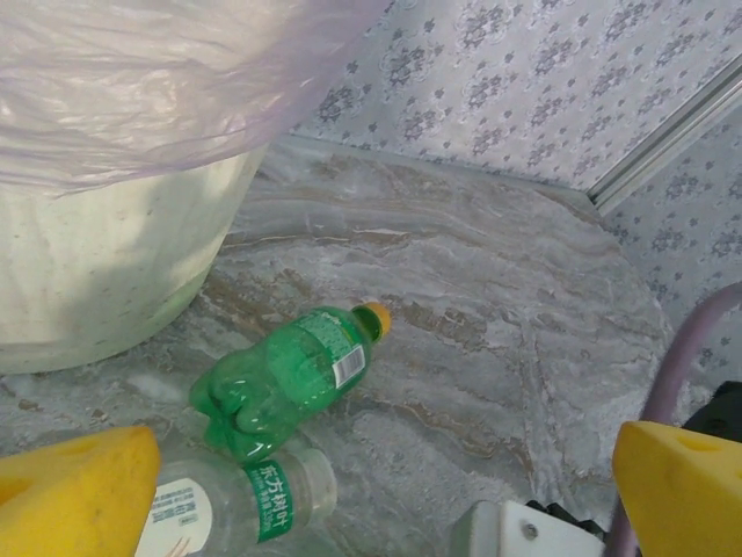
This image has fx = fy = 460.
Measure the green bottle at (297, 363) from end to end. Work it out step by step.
True size ~ 15.5 cm
Edges: (205, 439), (372, 303)
Size in the image = sqrt((372 - 205)**2 + (439 - 303)**2) = 215 px
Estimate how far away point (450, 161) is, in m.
0.635
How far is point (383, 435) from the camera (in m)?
0.336
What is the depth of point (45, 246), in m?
0.166
